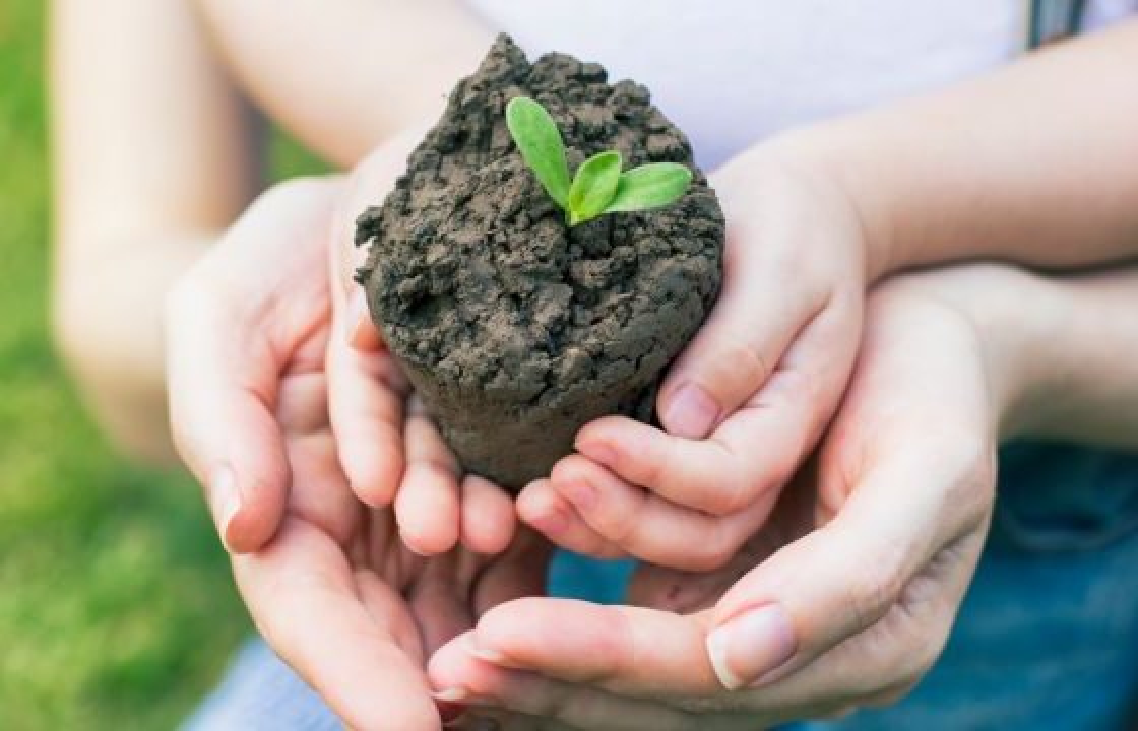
Question: Would you mind estimating how wide the clump of soil at (535, 275) is? Roughly is fine.
Answer: 7 cm

Question: Can you estimate how long the pair of green leaves at (592, 173) is? Roughly is fine.
Answer: 3 cm

Question: From the pair of green leaves at (592, 173), how far is the clump of soil at (535, 275)? Roughly is fine.
Answer: 2 cm

